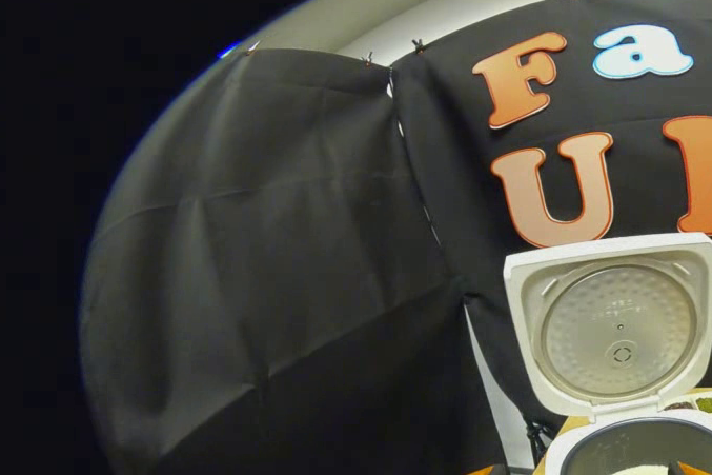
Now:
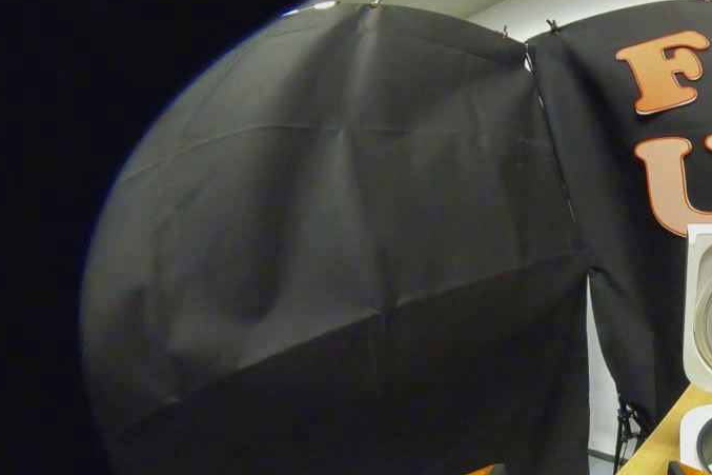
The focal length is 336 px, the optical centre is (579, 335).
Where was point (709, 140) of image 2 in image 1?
[562, 146]
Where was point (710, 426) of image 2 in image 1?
[577, 450]
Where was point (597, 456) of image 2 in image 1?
[520, 472]
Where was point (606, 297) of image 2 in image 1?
[486, 322]
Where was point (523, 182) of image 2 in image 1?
[380, 219]
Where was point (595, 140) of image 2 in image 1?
[455, 162]
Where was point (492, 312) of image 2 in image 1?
[367, 359]
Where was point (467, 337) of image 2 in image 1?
[347, 389]
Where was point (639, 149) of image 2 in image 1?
[495, 165]
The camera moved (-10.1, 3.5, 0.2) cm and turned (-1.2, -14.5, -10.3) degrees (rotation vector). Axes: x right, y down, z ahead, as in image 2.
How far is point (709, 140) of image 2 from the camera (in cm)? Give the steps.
Match in image 1: (562, 146)
Lens distortion: too large to triangulate
Estimated depth ≈ 65.3 cm
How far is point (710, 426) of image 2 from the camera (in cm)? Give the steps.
Match in image 1: (577, 450)
Lens distortion: too large to triangulate
Estimated depth ≈ 39.3 cm
